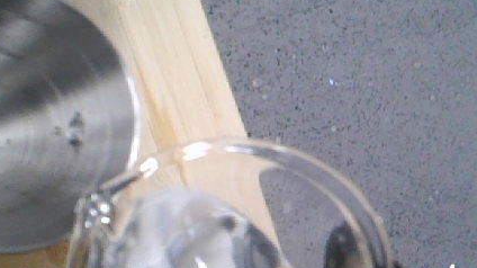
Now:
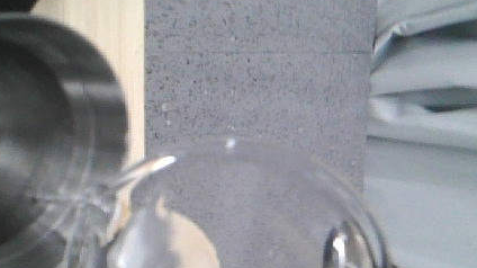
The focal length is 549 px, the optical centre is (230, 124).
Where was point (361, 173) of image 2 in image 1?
out of view
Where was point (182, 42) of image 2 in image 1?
[252, 15]
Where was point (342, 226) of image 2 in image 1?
moved
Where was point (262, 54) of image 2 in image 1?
[344, 0]
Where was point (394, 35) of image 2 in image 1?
out of view
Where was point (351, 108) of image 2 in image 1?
[471, 25]
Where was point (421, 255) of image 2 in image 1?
out of view
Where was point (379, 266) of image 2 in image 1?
on the gripper
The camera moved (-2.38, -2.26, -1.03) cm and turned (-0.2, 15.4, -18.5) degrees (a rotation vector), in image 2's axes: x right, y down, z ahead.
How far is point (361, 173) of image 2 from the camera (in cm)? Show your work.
In image 1: out of view, so can't triangulate
Estimated depth ≈ 55.5 cm
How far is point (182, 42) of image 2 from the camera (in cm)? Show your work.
In image 1: (252, 15)
Lens distortion: small
With the camera's turn undone = (252, 15) rotated by (0.2, -15.4, 18.5) degrees = (140, 0)
Parallax in x = 140 − 182 = -42 px
Pixels from centre = 140 − 230 = -90 px
Depth = (focal length × move right − pixels from centre × move ahead) / parallax = (549 × (-2.38) − (-90) × (-1.03)) / (-42) = (-1306.62 − 92.7) / (-42) = -1399.32 / (-42) = 33.3 cm
